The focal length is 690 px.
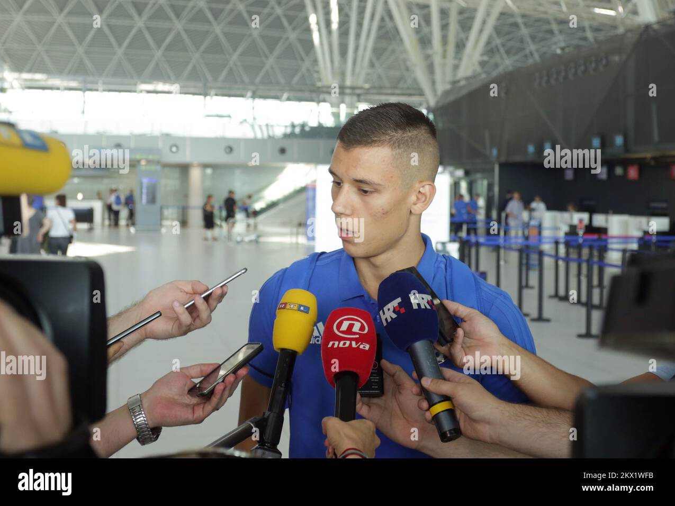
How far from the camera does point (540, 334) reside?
9.23 meters

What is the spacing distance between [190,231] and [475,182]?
47.9ft

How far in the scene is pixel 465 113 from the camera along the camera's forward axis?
30250mm

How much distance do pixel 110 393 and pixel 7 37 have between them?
53.0m

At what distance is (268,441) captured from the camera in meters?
1.47

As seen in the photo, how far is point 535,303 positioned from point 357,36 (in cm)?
4973

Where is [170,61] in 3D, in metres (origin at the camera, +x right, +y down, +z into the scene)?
(-13.08, -14.97, 54.25)

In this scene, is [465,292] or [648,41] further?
[648,41]

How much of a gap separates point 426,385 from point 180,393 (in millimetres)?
776

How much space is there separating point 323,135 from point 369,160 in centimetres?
4201

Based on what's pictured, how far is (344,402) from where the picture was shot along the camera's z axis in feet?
4.81

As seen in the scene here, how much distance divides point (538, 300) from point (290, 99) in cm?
3507

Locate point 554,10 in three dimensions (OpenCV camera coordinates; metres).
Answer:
(10.50, -11.72, 33.62)

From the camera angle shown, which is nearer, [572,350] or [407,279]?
[407,279]

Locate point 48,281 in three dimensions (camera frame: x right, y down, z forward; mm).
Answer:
(-382, 38, 916)

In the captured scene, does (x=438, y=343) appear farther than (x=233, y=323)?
No

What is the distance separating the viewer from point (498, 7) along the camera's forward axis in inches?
1019

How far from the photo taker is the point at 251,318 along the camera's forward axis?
8.35 ft

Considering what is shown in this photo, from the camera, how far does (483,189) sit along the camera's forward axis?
30.5 meters

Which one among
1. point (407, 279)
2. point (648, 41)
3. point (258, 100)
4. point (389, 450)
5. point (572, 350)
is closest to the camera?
point (407, 279)

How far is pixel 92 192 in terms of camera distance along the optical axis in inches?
1438

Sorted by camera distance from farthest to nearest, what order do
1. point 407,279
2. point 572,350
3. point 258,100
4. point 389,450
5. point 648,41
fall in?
1. point 258,100
2. point 648,41
3. point 572,350
4. point 389,450
5. point 407,279

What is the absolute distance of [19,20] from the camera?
49626 mm
